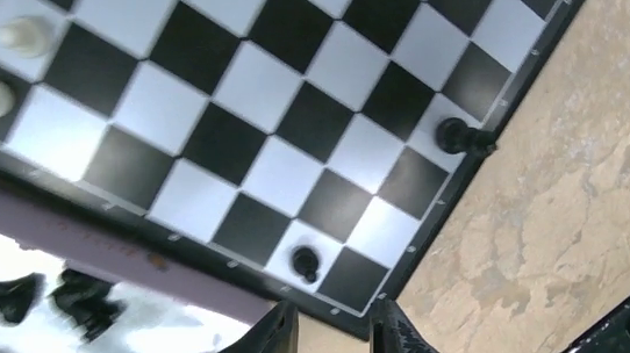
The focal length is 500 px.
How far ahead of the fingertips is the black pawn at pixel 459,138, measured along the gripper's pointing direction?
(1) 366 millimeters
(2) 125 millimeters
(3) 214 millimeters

2

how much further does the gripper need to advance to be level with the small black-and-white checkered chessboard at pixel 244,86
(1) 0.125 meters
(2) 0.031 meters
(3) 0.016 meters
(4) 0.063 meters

1

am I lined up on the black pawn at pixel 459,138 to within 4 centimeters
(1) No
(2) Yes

1

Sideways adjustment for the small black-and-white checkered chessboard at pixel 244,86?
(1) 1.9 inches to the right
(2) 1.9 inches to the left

2

